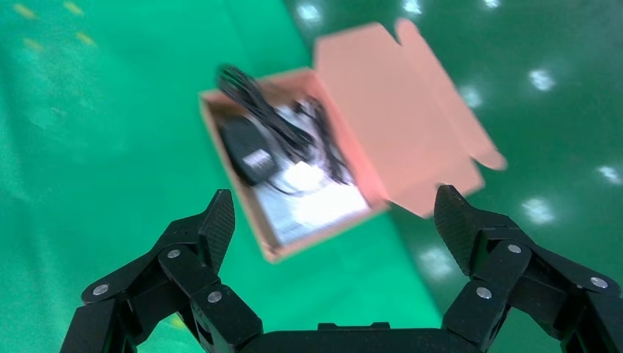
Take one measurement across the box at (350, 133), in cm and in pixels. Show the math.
Real size ≈ 27.0 cm
Edge pixels: (315, 56), (385, 210)
Apparent size = sqrt((385 - 315)^2 + (210 - 56)^2) = 169 px
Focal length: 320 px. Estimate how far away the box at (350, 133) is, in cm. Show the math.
Depth = focal length * real size / apparent size = 320 * 27.0 / 169 = 51.1 cm
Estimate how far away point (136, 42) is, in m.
0.50
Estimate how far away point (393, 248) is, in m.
0.50
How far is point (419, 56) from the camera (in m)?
0.59
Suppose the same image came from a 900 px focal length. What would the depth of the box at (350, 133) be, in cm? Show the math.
Depth = focal length * real size / apparent size = 900 * 27.0 / 169 = 143.8 cm
